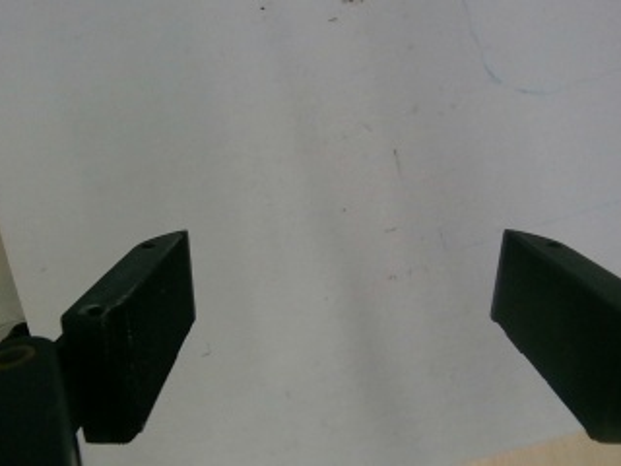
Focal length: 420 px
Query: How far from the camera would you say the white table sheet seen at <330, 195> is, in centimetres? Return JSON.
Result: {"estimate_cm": 24.3}
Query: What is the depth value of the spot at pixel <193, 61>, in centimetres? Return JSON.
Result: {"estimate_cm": 24.2}
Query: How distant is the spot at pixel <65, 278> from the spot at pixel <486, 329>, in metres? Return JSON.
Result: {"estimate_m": 0.247}
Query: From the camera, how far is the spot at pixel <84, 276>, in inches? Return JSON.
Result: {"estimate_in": 9.6}
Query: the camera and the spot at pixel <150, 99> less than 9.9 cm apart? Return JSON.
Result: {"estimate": false}
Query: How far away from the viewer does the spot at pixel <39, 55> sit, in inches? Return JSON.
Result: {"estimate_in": 9.5}
